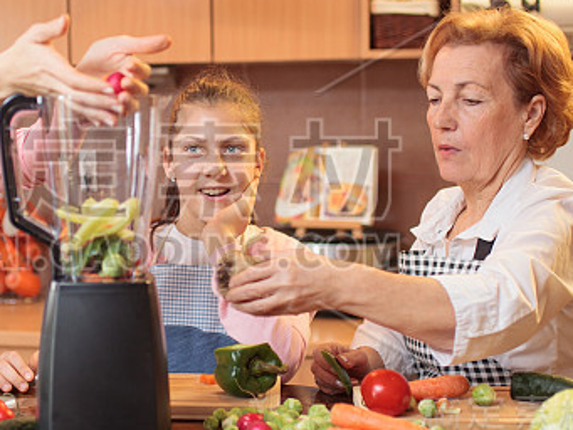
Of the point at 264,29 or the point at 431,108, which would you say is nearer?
the point at 431,108

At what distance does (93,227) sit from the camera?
3.78 ft

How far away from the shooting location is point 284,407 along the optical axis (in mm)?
1376

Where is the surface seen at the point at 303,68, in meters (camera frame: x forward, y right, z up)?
(3.65, 0.05, 0.49)

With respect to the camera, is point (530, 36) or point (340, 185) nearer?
point (530, 36)

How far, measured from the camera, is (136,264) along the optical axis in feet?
3.89

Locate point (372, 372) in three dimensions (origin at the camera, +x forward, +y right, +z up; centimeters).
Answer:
(155, 12, -22)

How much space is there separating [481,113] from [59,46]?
1.99 metres

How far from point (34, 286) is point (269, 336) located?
1599 millimetres

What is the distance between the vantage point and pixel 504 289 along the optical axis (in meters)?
1.41

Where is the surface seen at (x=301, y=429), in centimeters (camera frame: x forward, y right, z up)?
(128, 2, -25)

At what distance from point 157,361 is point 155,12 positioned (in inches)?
90.9

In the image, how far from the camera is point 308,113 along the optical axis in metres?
3.66

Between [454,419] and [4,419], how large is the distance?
0.56 meters

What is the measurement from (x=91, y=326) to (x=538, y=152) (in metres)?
0.92

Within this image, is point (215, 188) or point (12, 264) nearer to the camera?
point (215, 188)

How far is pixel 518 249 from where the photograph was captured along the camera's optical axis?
152 centimetres

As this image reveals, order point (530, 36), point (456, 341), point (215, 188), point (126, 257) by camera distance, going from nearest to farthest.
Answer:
point (126, 257) < point (456, 341) < point (530, 36) < point (215, 188)

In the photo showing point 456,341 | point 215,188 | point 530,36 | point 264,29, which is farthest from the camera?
point 264,29

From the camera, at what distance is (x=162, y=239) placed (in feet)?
6.87

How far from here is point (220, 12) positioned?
3316 millimetres

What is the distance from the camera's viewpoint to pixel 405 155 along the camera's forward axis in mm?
3636

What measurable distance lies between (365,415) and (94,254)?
39 cm
